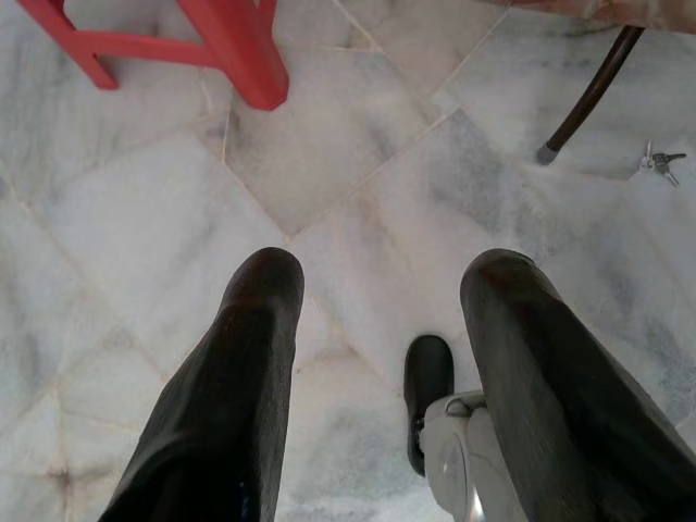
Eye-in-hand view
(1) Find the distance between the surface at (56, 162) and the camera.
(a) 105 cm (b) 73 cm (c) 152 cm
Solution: b
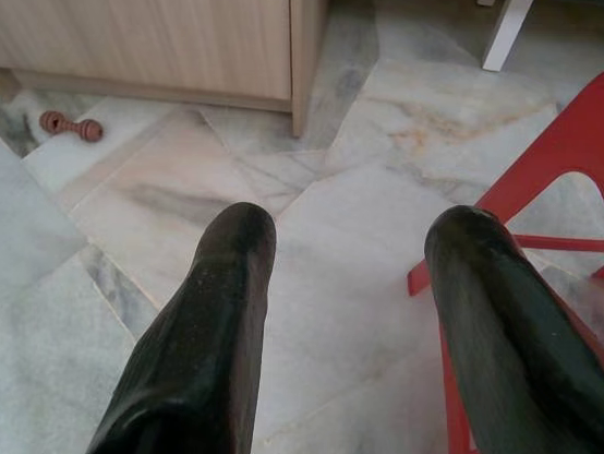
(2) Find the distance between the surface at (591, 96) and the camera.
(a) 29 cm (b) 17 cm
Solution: a
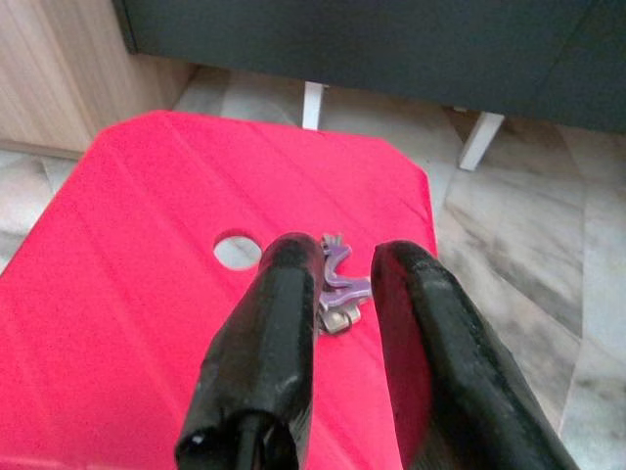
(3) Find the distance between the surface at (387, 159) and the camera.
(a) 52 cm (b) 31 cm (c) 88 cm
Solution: b
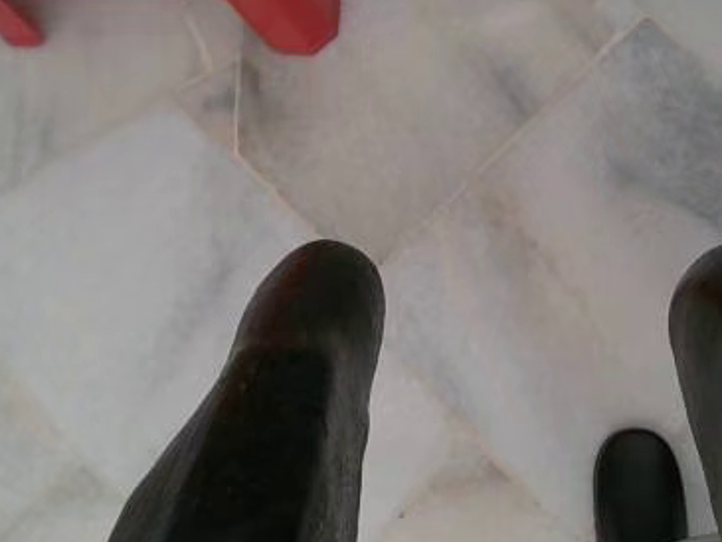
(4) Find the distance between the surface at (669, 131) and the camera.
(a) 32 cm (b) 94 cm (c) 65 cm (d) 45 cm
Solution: c
